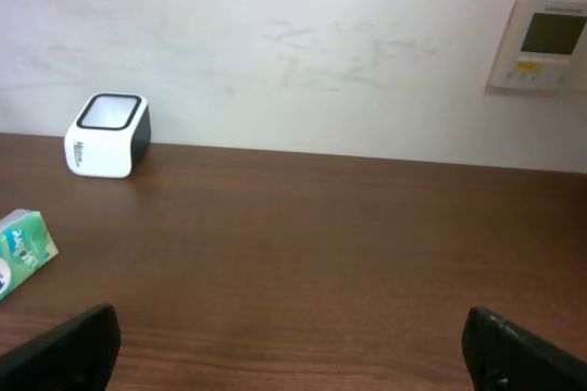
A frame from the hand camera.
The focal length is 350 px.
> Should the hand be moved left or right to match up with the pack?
left
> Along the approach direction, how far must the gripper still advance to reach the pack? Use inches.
6.6 inches
